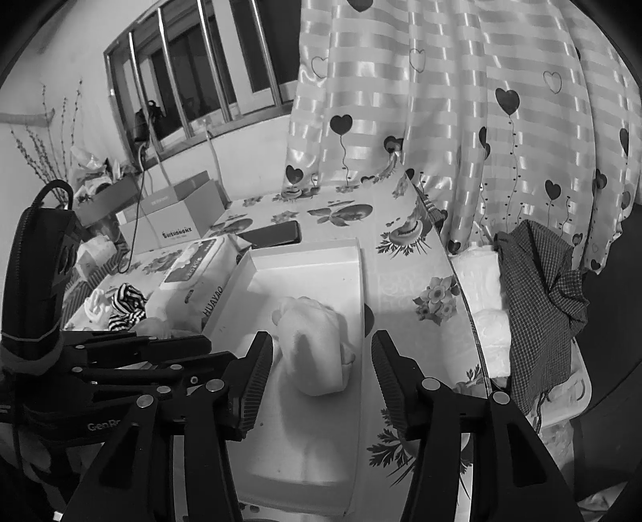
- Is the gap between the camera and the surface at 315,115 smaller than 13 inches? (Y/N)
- N
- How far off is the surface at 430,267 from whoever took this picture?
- 9.9 inches
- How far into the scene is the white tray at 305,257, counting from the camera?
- 12.7 inches
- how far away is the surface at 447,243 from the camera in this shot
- 21.3 inches
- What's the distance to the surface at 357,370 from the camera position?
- 7.5 inches
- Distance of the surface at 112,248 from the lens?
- 21.6 inches
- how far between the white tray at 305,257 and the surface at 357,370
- 6.8 inches
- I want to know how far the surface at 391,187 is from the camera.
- 17.3 inches
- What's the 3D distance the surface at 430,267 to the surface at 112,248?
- 31.8 inches
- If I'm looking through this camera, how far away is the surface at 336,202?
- 19.4 inches
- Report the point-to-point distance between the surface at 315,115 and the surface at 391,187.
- 8.6 inches
